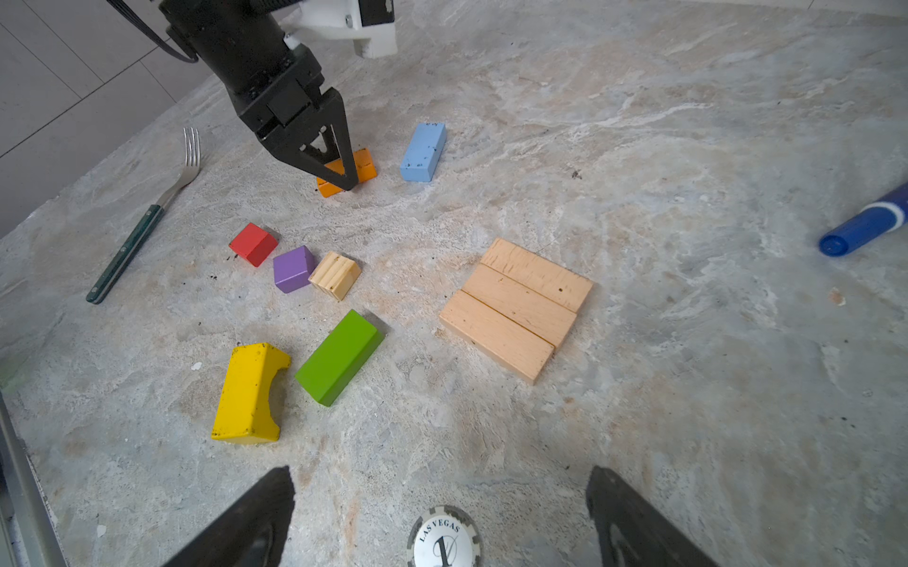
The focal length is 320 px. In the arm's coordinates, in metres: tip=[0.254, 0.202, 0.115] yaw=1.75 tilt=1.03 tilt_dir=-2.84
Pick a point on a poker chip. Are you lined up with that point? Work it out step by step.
Poker chip: at (445, 536)
Where the gripper would land, going straight down: (469, 500)
Offset right in the picture ≈ -0.014 m
Offset up in the picture ≈ -0.017 m
Picture right, in the arm's axes = (cos(yaw), sin(yaw)) = (cos(1.75), sin(1.75)) = (-0.178, 0.984)
Picture up, in the arm's axes = (-sin(yaw), cos(yaw)) = (-0.984, -0.178)
Move = offset right * picture right + offset up * picture up = -0.014 * (-0.178, 0.984) + (-0.017) * (-0.984, -0.178) = (0.019, -0.011) m
New position = tip + move = (0.254, 0.202) + (0.019, -0.011) = (0.273, 0.191) m
Length of the move = sqrt(0.019^2 + (-0.011)^2) = 0.022 m
Lined up (within 0.02 m)? 0.022 >= 0.02, so no
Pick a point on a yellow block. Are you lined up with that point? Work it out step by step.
Yellow block: at (247, 393)
Where the gripper would land, going straight down: (469, 500)
Offset right in the picture ≈ -0.140 m
Offset up in the picture ≈ 0.058 m
Picture right, in the arm's axes = (cos(yaw), sin(yaw)) = (cos(1.75), sin(1.75)) = (-0.178, 0.984)
Picture up, in the arm's axes = (-sin(yaw), cos(yaw)) = (-0.984, -0.178)
Move = offset right * picture right + offset up * picture up = -0.140 * (-0.178, 0.984) + 0.058 * (-0.984, -0.178) = (-0.032, -0.148) m
New position = tip + move = (0.254, 0.202) + (-0.032, -0.148) = (0.222, 0.054) m
Length of the move = sqrt((-0.032)^2 + (-0.148)^2) = 0.151 m
Lined up (within 0.02 m)? 0.151 >= 0.02, so no
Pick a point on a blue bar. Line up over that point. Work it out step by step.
Blue bar: at (422, 153)
Where the gripper would land, going straight down: (469, 500)
Offset right in the picture ≈ -0.026 m
Offset up in the picture ≈ 0.265 m
Picture right, in the arm's axes = (cos(yaw), sin(yaw)) = (cos(1.75), sin(1.75)) = (-0.178, 0.984)
Picture up, in the arm's axes = (-sin(yaw), cos(yaw)) = (-0.984, -0.178)
Move = offset right * picture right + offset up * picture up = -0.026 * (-0.178, 0.984) + 0.265 * (-0.984, -0.178) = (-0.256, -0.073) m
New position = tip + move = (0.254, 0.202) + (-0.256, -0.073) = (-0.002, 0.129) m
Length of the move = sqrt((-0.256)^2 + (-0.073)^2) = 0.266 m
Lined up before the move (within 0.02 m)? 0.266 >= 0.02, so no
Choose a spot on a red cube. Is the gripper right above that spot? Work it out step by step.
Red cube: at (252, 243)
Where the gripper would land, going straight down: (469, 500)
Offset right in the picture ≈ -0.187 m
Offset up in the picture ≈ 0.193 m
Picture right, in the arm's axes = (cos(yaw), sin(yaw)) = (cos(1.75), sin(1.75)) = (-0.178, 0.984)
Picture up, in the arm's axes = (-sin(yaw), cos(yaw)) = (-0.984, -0.178)
Move = offset right * picture right + offset up * picture up = -0.187 * (-0.178, 0.984) + 0.193 * (-0.984, -0.178) = (-0.157, -0.218) m
New position = tip + move = (0.254, 0.202) + (-0.157, -0.218) = (0.097, -0.016) m
Length of the move = sqrt((-0.157)^2 + (-0.218)^2) = 0.269 m
Lined up (within 0.02 m)? 0.269 >= 0.02, so no
